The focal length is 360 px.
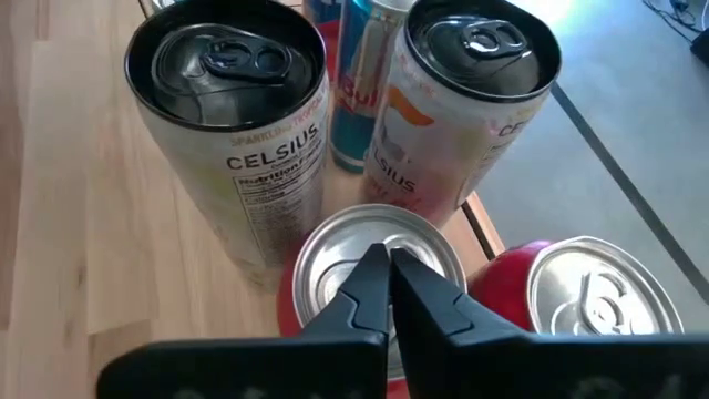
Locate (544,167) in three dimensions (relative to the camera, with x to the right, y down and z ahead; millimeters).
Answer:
(731, -140, 1443)

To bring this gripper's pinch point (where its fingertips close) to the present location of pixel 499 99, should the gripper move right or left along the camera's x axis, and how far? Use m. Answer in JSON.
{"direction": "right", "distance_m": 0.031}

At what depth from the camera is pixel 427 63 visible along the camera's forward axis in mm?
111

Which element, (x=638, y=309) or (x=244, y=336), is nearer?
(x=638, y=309)

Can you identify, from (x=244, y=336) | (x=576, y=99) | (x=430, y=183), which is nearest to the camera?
(x=430, y=183)

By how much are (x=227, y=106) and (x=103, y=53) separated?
1.155 ft

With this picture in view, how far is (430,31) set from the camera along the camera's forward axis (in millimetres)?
118

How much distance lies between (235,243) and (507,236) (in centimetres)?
125.4

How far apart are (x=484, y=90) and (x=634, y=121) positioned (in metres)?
1.98

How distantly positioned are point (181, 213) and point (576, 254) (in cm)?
27.1

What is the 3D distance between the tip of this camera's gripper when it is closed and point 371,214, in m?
0.02

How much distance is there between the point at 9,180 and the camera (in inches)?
10.85

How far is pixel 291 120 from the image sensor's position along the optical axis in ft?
0.33

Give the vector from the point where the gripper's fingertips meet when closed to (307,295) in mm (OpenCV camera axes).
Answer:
(-28, 10, 3)

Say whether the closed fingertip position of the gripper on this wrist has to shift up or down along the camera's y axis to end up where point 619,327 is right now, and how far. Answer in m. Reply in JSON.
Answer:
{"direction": "down", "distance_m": 0.020}

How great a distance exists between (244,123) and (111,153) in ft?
0.90

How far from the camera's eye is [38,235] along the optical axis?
0.26 meters

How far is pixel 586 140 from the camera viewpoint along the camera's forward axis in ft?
5.08

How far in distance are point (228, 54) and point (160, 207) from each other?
0.23 meters

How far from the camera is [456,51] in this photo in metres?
0.12

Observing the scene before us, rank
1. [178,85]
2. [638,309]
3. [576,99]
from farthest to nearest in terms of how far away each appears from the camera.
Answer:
[576,99], [638,309], [178,85]

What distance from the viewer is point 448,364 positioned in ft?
0.19

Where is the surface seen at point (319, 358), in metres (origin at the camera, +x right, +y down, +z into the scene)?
(-0.004, 0.015, 0.035)

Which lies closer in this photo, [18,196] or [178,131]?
[178,131]

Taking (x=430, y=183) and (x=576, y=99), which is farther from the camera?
(x=576, y=99)

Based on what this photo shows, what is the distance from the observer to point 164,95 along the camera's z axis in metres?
0.09

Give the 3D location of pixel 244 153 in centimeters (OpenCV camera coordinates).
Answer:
(-3.3, -1.4, 10.0)
